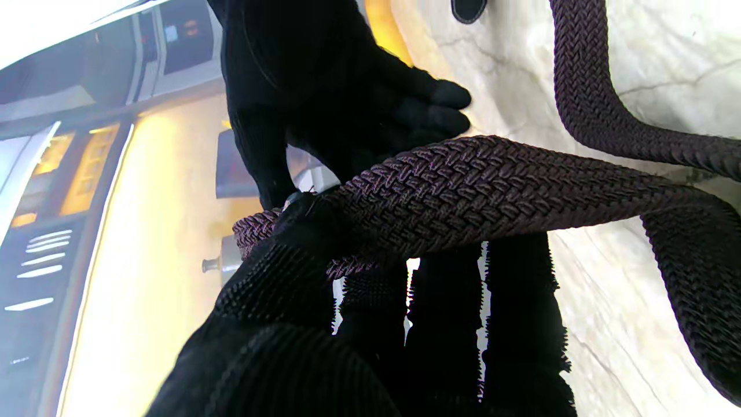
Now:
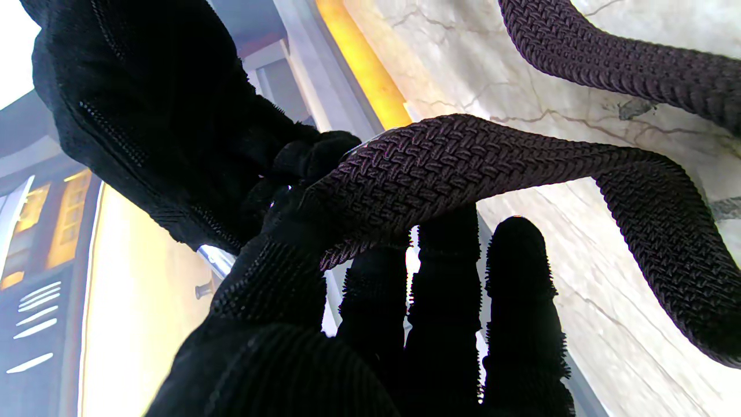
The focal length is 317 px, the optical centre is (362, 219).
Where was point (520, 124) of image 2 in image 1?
hidden
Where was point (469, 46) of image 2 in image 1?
[517, 84]
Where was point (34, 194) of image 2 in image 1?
[57, 140]
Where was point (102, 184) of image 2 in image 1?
[127, 142]
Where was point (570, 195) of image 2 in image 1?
[589, 244]
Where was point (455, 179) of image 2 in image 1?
moved
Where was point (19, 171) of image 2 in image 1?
[45, 115]
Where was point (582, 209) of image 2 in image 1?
[597, 259]
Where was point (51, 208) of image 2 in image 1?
[73, 157]
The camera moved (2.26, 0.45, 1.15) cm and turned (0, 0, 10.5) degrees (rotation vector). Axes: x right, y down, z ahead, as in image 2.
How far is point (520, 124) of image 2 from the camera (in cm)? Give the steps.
Match in image 1: hidden, so can't triangulate
Depth ≈ 25.1 cm
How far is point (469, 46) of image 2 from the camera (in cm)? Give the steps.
Match in image 1: (517, 84)
Lens distortion: small
With the camera's turn undone = (517, 84) rotated by (0, 0, -10.5) degrees = (490, 58)
Shift in x = 490 - 469 = 21 px
Pixels from centre = 490 - 362 = 128 px
Depth = (focal length * move right - pixels from centre * move ahead) / shift = (317 * 2.26 - 128 * 1.15) / 21 = (716.42 - 147.2) / 21 = 569.22 / 21 = 27.1 cm
